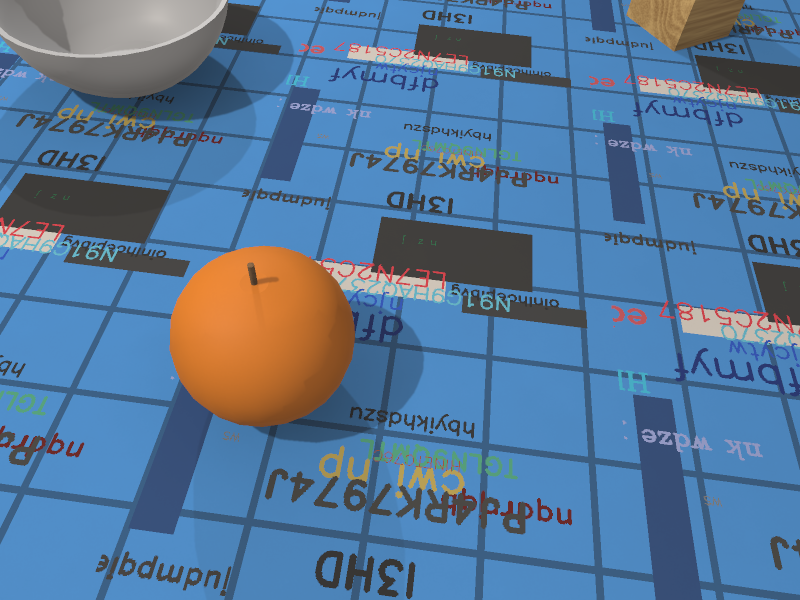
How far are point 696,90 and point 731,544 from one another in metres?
0.317

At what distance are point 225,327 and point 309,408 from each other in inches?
1.87

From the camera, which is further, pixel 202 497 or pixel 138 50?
pixel 138 50

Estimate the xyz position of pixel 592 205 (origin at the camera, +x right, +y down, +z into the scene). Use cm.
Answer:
(11.1, -5.4, 37.9)

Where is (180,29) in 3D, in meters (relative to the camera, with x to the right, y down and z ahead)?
(-0.150, -0.185, 0.451)

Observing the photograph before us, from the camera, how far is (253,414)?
0.814 feet

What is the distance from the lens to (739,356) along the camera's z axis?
12.55 inches

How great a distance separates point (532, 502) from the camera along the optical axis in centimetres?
26.9

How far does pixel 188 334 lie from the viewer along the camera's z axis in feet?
0.795

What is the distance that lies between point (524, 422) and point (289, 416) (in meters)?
0.105

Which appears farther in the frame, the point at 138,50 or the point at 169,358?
the point at 138,50

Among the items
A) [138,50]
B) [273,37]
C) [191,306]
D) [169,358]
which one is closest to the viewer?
[191,306]

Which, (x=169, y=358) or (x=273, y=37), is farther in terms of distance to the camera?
(x=273, y=37)

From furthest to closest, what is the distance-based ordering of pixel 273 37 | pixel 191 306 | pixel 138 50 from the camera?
pixel 273 37 → pixel 138 50 → pixel 191 306

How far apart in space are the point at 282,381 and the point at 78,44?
328 millimetres

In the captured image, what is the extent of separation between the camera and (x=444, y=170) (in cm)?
39.1

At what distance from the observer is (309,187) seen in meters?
0.376

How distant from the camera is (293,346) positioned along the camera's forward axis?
9.42 inches

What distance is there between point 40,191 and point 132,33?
0.504ft

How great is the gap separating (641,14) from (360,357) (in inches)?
14.51

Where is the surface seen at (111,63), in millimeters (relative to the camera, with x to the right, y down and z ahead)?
(-158, -130, 361)

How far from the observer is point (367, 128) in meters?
0.411

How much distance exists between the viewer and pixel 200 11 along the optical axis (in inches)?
17.45
